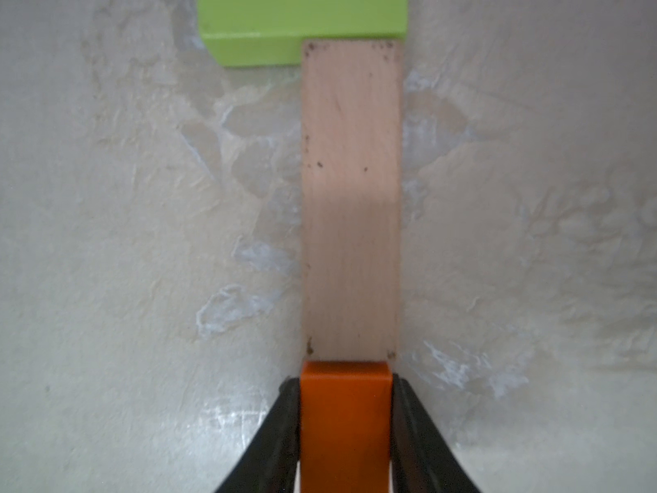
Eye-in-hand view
- Camera-to-green block near (263, 38) range (inches)? Number only.
= 3.3
- Determine whether the orange block near (345, 427) is located at a distance greater than 7 inches from the camera. Yes or no?
= No
- what's the real distance the tan block near (351, 192) to the green block near (263, 38)
[inches] Number only.
= 2.0
- Has the tan block near (351, 192) got more than 7.5 inches of space between it and the camera? Yes or no?
= No
- Let me know the depth of the point at (555, 120). [inches] Number only.
= 3.5
- how far away is the orange block near (345, 427) from the point at (420, 278)
[inches] Number only.
= 2.0
- Find the real distance, not the image one, between the point at (344, 456) and the point at (547, 194). [inches] Number only.
= 4.1
- From the camera, how far is the point at (420, 278) (inches)? Number only.
= 3.8
